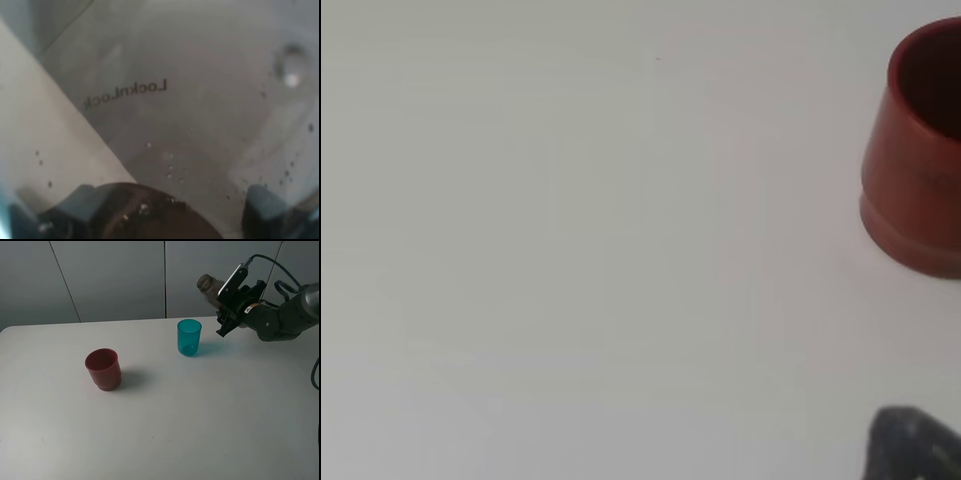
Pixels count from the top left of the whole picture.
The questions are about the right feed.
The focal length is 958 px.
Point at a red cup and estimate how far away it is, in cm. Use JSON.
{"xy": [944, 147], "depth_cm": 37.5}
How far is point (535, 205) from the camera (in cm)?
47.9
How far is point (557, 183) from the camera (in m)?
0.487
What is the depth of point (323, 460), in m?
0.401
